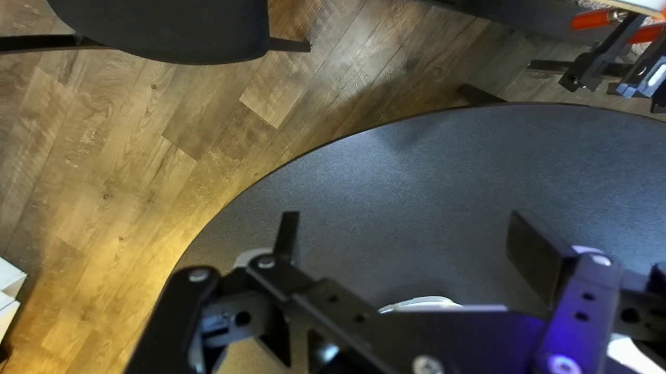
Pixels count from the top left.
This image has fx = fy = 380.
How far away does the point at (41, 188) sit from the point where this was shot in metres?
1.56 metres
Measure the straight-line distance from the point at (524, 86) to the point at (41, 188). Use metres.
1.86 metres
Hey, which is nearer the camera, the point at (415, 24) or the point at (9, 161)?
The point at (415, 24)
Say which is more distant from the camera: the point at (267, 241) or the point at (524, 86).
The point at (524, 86)
